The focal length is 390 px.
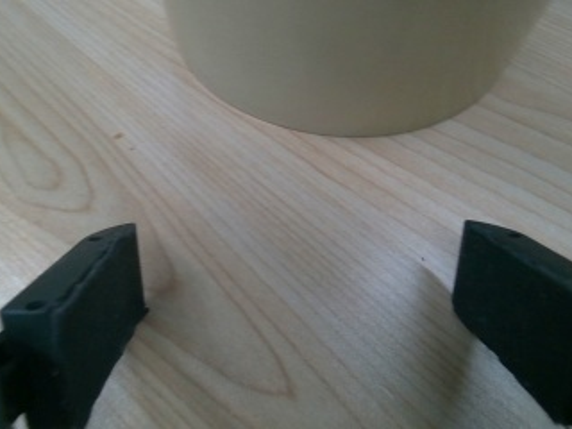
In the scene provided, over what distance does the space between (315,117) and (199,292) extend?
0.06m

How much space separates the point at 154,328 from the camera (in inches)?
3.80

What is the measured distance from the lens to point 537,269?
0.07m

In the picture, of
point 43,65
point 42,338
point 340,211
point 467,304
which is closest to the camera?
point 42,338

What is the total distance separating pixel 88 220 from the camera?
110mm

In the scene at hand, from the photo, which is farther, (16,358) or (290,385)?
(290,385)

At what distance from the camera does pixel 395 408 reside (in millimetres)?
91

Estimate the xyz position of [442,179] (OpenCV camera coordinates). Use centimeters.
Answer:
(4.8, -1.1, 12.3)

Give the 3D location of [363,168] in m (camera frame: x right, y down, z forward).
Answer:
(0.024, -0.014, 0.123)

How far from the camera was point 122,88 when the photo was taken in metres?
0.14

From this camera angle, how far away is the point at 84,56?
14.3cm

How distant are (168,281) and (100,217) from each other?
0.097 ft

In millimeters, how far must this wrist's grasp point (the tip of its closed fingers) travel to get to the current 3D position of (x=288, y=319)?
24

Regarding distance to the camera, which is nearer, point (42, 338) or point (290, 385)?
point (42, 338)

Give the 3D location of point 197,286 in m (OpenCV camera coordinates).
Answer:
(-0.024, 0.019, 0.102)

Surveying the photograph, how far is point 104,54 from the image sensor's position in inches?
5.66

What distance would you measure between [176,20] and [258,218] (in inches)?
2.95

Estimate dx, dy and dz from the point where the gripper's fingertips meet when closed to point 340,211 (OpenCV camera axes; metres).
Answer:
(0.013, -0.007, 0.003)

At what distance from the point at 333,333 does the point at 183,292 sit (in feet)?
0.13

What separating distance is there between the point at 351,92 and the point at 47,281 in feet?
0.30

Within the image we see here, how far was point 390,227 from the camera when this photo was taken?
11.3 centimetres

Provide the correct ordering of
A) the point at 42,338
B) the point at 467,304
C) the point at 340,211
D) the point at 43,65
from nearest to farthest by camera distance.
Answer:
the point at 42,338, the point at 467,304, the point at 340,211, the point at 43,65

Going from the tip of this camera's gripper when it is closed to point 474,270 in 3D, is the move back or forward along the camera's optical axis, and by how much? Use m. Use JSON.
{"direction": "back", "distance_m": 0.030}

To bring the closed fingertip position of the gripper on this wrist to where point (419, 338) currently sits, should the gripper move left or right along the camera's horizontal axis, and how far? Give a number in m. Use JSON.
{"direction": "right", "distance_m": 0.030}

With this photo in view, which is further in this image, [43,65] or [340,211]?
[43,65]

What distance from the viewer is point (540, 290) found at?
0.219ft

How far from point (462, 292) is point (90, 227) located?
0.325 feet
